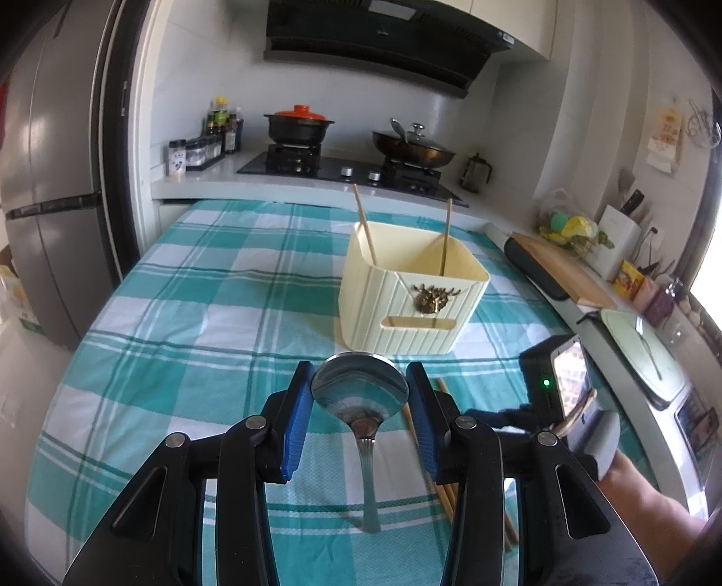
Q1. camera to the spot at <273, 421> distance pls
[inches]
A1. I'd say 3.1 inches.

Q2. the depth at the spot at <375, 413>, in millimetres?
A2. Roughly 101 millimetres.

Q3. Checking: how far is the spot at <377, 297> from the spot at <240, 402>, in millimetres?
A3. That's roughly 181 millimetres.

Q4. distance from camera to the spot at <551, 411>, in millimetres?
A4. That's 151 millimetres.

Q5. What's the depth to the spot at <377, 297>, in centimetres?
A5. Approximately 29.2 centimetres.

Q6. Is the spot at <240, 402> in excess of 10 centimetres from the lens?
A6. yep

